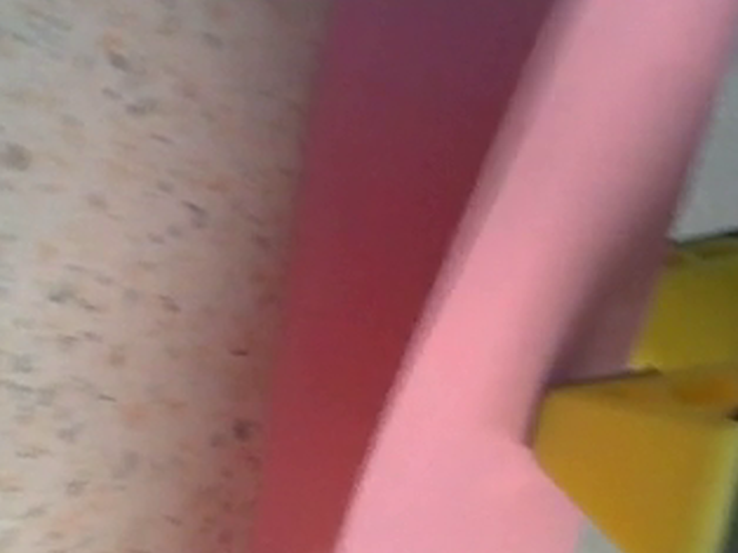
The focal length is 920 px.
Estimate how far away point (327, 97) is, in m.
0.17
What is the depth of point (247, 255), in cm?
16.5
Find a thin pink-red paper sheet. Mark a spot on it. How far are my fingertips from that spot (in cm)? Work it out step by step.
Where the fingertips would meet: pixel (341, 549), depth ≈ 9.3 cm
Thin pink-red paper sheet: pixel (447, 521), depth ≈ 16.4 cm
Ahead = object depth − fingertip depth = 16.4 − 9.3 = 7.1 cm
Right of the fingertips ≈ 2.0 cm
Down from the fingertips ≈ 2.1 cm
Straight-line distance = √(ahead² + right² + down²) = √(7.1² + 2.0² + 2.1²) = 7.7 cm
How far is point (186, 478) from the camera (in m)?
0.16
